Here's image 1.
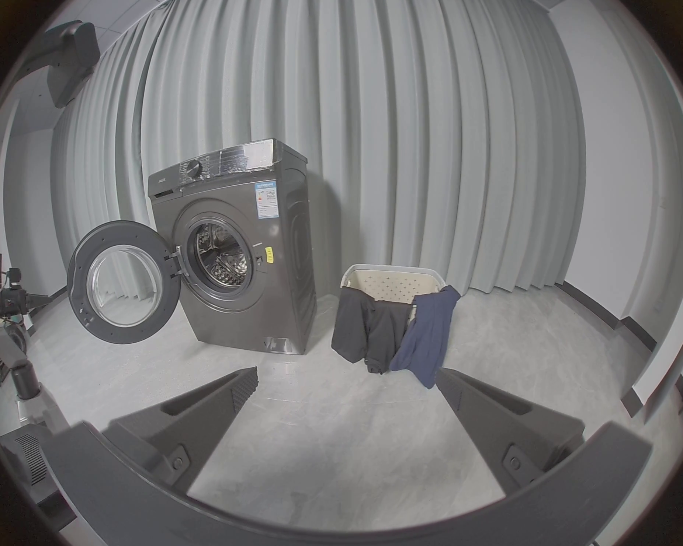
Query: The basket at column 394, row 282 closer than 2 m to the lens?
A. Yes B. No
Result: A
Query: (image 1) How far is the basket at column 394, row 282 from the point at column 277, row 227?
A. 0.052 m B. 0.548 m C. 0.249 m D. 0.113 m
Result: B
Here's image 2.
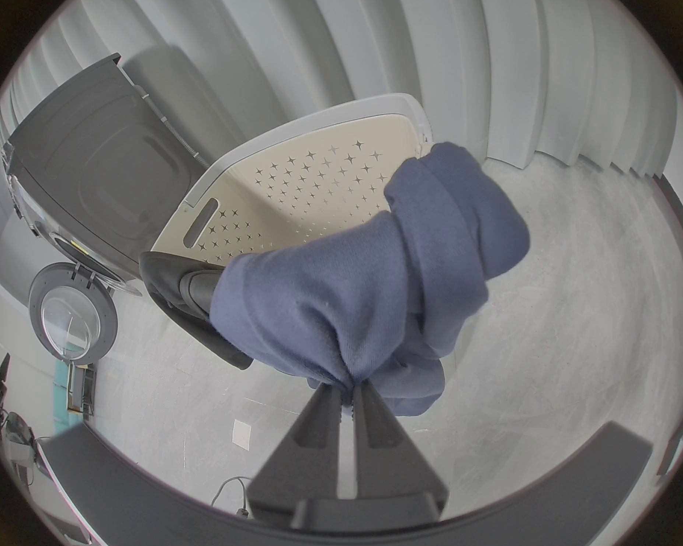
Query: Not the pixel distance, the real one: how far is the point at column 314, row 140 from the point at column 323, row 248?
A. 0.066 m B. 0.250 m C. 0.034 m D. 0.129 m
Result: B
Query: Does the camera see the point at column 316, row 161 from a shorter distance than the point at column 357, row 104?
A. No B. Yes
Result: A
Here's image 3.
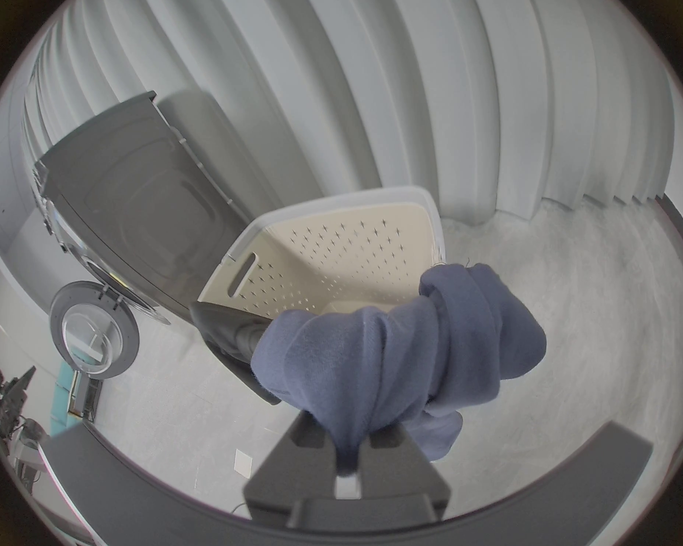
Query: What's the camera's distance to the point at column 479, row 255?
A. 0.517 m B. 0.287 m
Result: A
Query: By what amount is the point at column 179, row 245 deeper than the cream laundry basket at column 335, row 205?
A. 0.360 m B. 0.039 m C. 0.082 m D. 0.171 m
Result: C
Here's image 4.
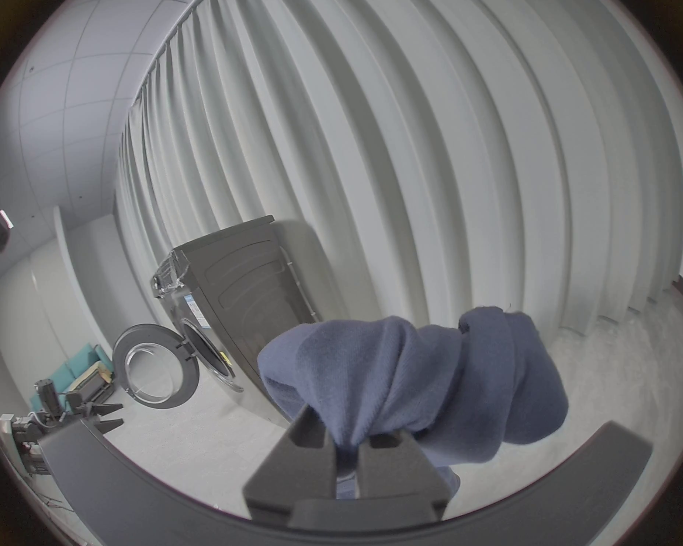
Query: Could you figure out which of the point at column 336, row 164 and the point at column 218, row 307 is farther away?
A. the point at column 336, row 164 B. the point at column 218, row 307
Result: A
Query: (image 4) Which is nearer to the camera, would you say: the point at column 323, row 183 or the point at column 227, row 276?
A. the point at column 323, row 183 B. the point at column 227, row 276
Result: B
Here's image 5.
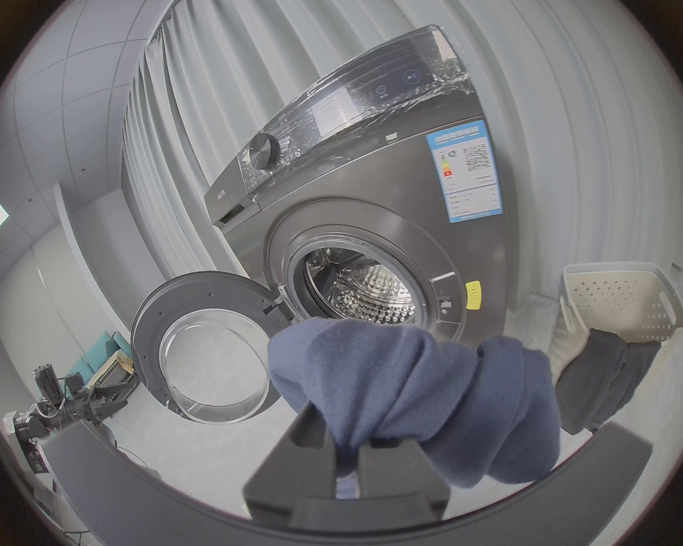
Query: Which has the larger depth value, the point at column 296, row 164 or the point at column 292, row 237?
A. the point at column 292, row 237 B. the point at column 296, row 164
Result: A
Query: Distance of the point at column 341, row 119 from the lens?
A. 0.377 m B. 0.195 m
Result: B
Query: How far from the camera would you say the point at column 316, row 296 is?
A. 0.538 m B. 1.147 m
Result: A
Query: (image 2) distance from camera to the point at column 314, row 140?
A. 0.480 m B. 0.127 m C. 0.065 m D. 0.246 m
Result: D
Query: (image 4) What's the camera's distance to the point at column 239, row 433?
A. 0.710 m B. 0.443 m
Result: A
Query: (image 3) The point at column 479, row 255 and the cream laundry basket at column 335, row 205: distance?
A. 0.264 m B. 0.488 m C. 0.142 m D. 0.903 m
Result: B
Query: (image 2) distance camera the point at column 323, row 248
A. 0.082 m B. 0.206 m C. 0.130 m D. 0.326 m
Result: A
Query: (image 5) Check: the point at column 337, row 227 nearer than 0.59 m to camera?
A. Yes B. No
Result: A
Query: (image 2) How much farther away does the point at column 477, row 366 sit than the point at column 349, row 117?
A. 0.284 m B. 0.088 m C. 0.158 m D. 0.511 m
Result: B
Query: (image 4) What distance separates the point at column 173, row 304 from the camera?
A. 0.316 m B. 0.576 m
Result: B
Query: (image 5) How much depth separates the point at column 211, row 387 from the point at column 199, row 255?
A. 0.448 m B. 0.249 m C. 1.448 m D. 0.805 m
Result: D
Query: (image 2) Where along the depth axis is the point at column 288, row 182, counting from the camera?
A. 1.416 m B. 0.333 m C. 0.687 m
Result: B
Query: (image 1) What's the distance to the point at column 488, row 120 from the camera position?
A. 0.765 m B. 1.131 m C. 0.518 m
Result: A
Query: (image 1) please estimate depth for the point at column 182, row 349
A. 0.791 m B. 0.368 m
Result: A
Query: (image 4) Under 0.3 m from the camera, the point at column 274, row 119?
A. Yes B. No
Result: B
